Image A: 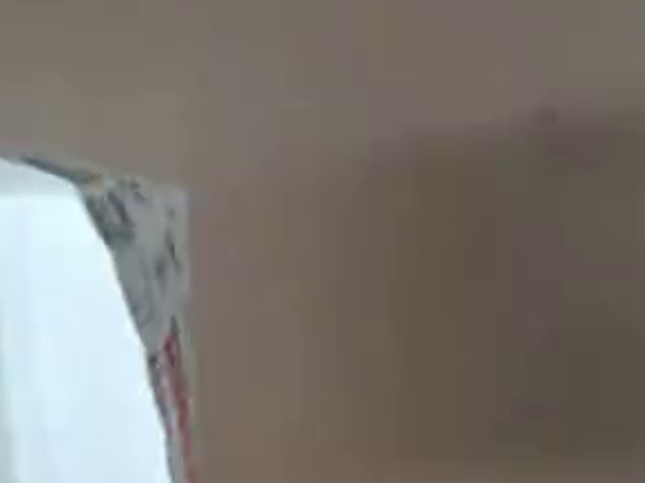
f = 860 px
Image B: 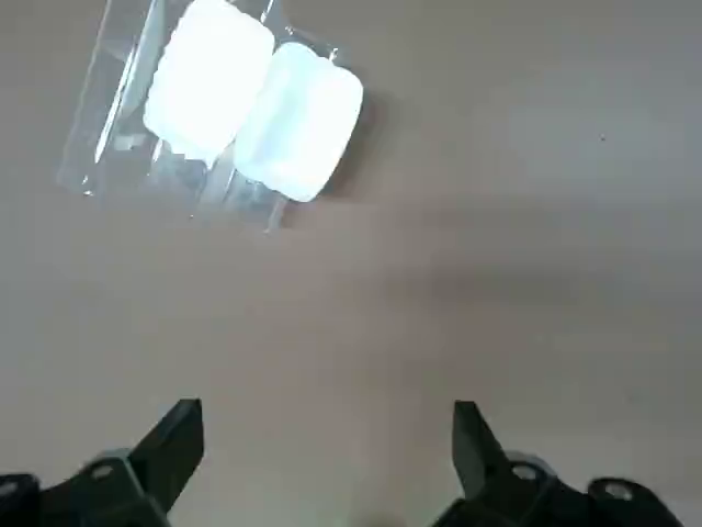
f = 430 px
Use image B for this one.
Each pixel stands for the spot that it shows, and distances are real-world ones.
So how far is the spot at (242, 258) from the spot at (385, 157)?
roughly 24.7 cm
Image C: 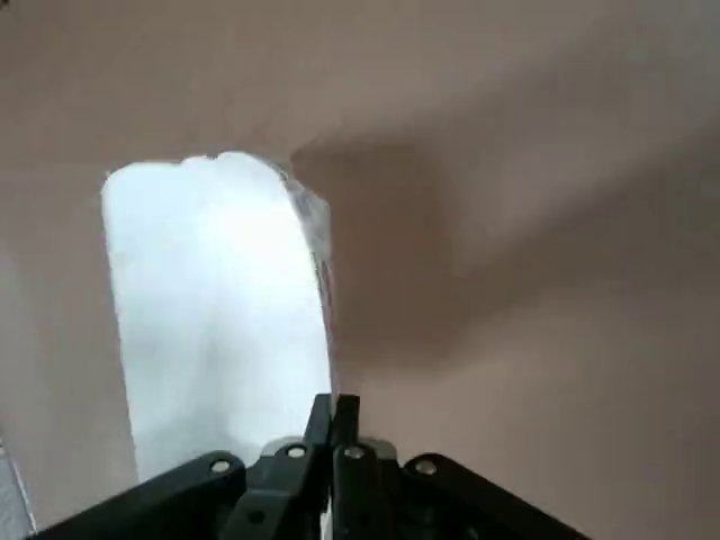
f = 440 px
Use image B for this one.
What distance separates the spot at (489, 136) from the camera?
Looks like 57.5 cm.
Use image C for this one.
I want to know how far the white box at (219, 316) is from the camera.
Its depth is about 18.8 cm.
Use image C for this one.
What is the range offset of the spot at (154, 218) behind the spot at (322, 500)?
About 7.6 cm.
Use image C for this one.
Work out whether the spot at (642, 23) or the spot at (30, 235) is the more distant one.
It's the spot at (30, 235).
